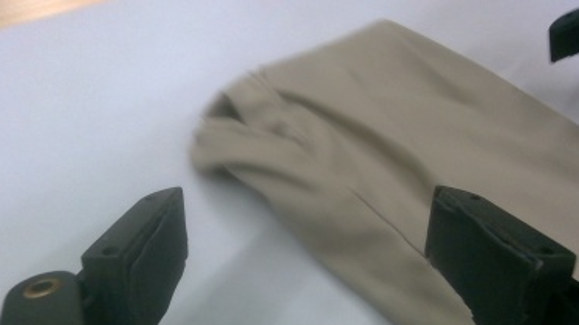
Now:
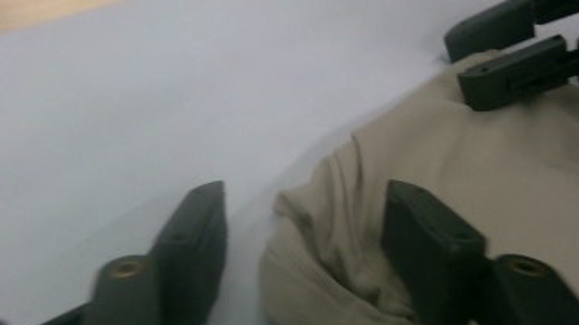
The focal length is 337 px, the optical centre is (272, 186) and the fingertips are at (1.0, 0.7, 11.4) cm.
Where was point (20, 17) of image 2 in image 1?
[21, 13]
